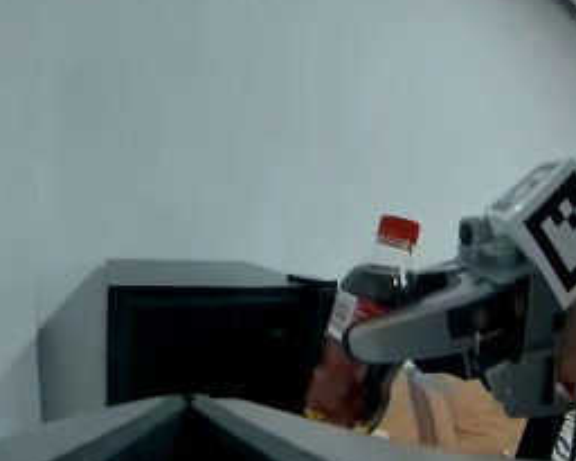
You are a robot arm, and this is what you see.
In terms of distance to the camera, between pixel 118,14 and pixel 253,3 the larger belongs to pixel 253,3.
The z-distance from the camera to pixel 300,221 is 99.9 centimetres.
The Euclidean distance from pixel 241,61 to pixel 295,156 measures 31.1 centimetres.
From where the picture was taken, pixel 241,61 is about 90.9 centimetres away.
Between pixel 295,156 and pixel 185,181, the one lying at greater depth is pixel 295,156.
